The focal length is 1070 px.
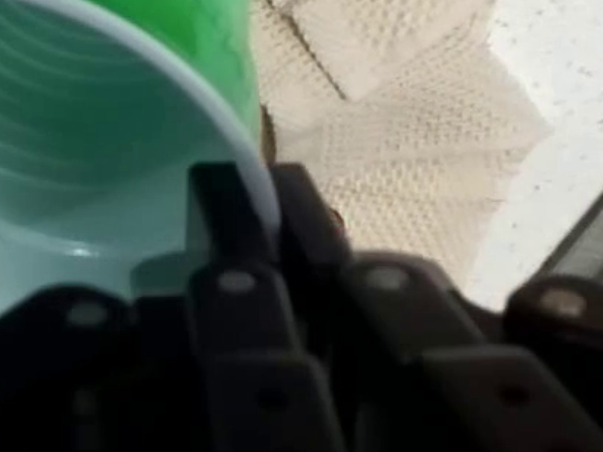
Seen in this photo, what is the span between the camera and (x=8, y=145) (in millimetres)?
198

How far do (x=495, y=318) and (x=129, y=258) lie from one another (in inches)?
3.12

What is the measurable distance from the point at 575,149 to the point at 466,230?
2.43 inches

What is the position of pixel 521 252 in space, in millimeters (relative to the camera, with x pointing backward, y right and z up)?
(-577, 106, -12)

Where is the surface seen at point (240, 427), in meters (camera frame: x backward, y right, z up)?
(-0.097, -0.006, -0.018)

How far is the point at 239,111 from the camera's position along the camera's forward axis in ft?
0.46

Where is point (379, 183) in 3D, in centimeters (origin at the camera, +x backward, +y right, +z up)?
(-51.2, 3.4, 2.0)

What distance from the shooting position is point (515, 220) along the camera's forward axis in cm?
56.3

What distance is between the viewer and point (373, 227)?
20.97 inches

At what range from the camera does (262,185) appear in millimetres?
149

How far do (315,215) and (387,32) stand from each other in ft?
0.95

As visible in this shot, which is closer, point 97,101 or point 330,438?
point 330,438

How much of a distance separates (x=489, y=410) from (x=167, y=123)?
11.4 centimetres

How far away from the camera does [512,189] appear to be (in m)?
0.55

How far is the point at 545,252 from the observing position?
0.58 metres

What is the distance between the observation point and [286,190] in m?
0.16

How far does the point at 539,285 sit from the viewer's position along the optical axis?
13.5 cm

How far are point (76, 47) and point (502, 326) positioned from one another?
109 millimetres
